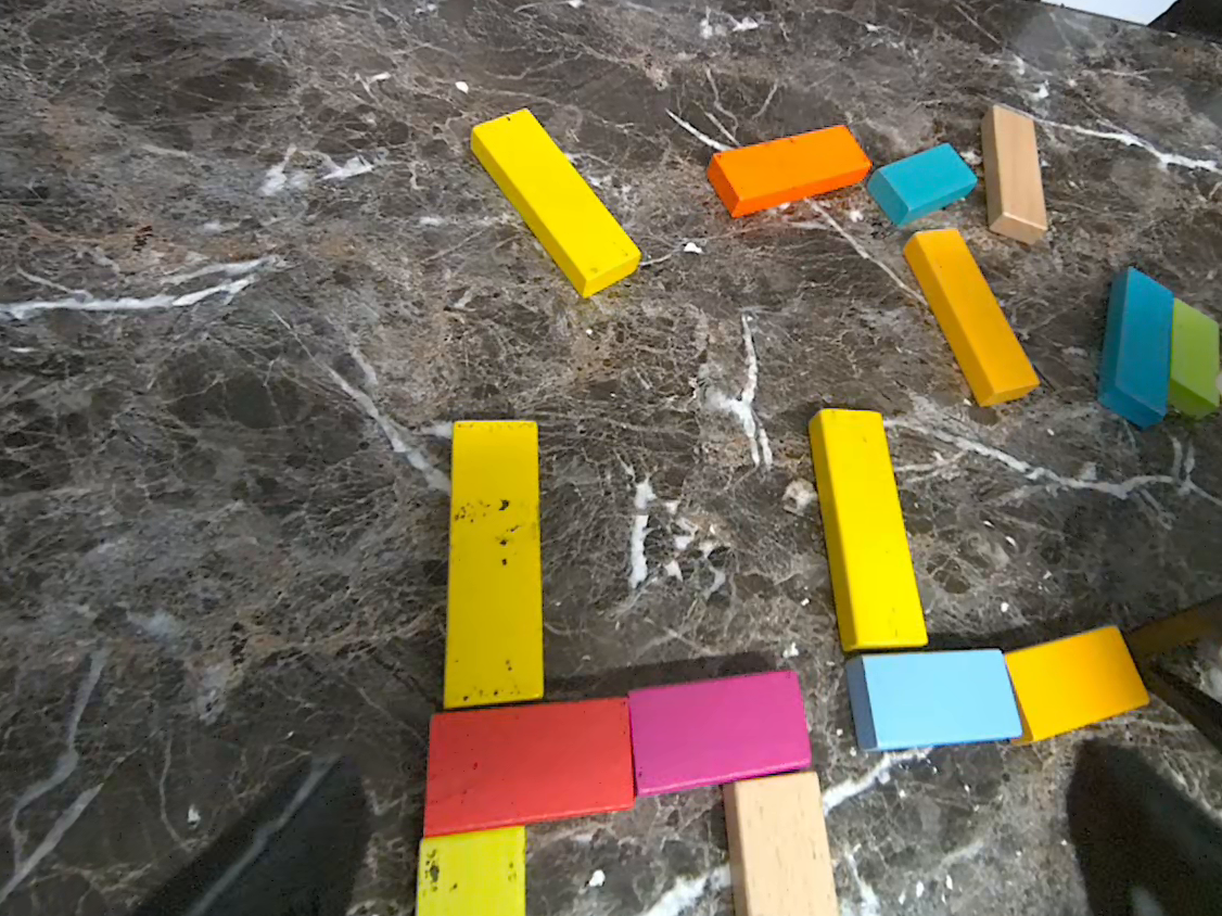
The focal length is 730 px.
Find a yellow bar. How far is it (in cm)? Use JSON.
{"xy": [493, 562], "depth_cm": 24.1}
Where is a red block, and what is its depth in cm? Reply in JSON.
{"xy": [527, 766], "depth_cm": 21.6}
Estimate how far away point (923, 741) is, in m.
0.253
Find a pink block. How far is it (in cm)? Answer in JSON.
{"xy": [717, 734], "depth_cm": 23.5}
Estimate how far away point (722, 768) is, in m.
0.231
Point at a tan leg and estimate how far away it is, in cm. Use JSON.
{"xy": [788, 907], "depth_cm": 21.8}
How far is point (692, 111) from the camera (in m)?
0.398
